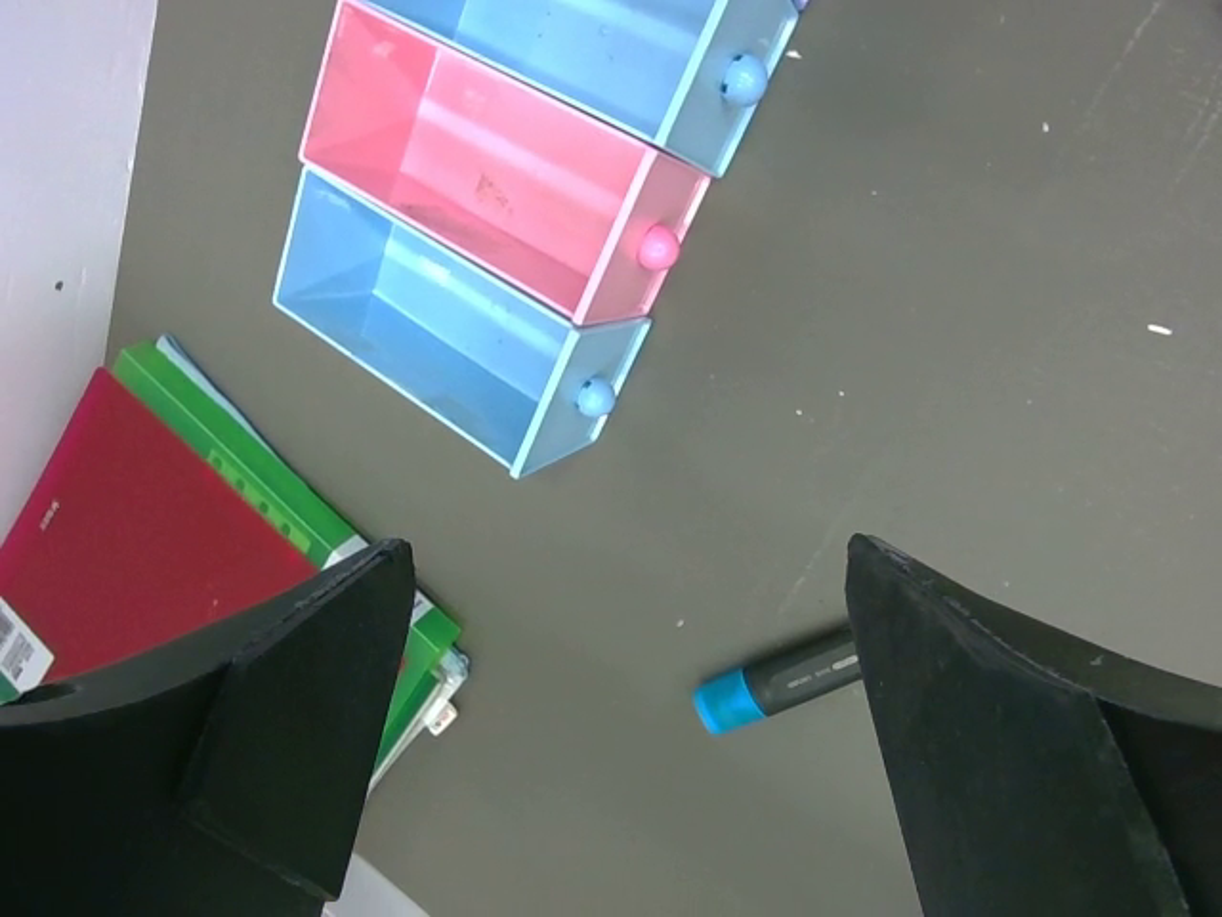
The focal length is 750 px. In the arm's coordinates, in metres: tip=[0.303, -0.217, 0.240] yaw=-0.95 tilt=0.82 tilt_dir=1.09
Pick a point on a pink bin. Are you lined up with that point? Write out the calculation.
Pink bin: at (554, 199)
Going straight down, the gripper lands at: (838, 429)
Offset right in the picture ≈ -0.142 m
Offset up in the picture ≈ 0.113 m
Picture right, in the arm's axes = (cos(yaw), sin(yaw)) = (cos(-0.95), sin(-0.95)) = (0.582, -0.813)
Picture up, in the arm's axes = (-sin(yaw), cos(yaw)) = (0.813, 0.582)
Move = offset right × picture right + offset up × picture up = -0.142 × (0.582, -0.813) + 0.113 × (0.813, 0.582) = (0.009, 0.181) m
Goal = tip + move = (0.303, -0.217) + (0.009, 0.181) = (0.312, -0.036) m
Distance to move = √(0.009² + 0.181²) = 0.181 m
Lined up (within 0.02 m)? 0.181 ≥ 0.02, so no
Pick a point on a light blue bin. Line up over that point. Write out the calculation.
Light blue bin: at (527, 383)
Going straight down, the gripper lands at: (838, 429)
Offset right in the picture ≈ -0.162 m
Offset up in the picture ≈ 0.019 m
Picture right, in the arm's axes = (cos(yaw), sin(yaw)) = (cos(-0.95), sin(-0.95)) = (0.582, -0.813)
Picture up, in the arm's axes = (-sin(yaw), cos(yaw)) = (0.813, 0.582)
Move = offset right × picture right + offset up × picture up = -0.162 × (0.582, -0.813) + 0.019 × (0.813, 0.582) = (-0.079, 0.143) m
Goal = tip + move = (0.303, -0.217) + (-0.079, 0.143) = (0.224, -0.074) m
Distance to move = √((-0.079)² + 0.143²) = 0.163 m
Lined up before moving (within 0.02 m)? 0.163 ≥ 0.02, so no
